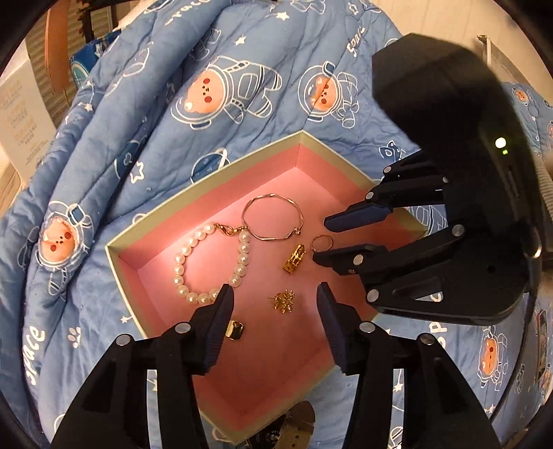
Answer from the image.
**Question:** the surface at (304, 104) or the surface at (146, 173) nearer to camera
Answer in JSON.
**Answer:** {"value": "surface at (146, 173)"}

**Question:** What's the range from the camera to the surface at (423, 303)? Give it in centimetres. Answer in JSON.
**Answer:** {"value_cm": 7.3}

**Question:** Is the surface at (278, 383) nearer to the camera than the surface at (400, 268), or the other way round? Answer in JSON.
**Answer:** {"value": "surface at (400, 268)"}

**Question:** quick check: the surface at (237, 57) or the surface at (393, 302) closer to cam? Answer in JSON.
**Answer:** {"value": "surface at (393, 302)"}

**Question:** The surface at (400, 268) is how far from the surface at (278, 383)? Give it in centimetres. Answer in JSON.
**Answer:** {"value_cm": 11.2}

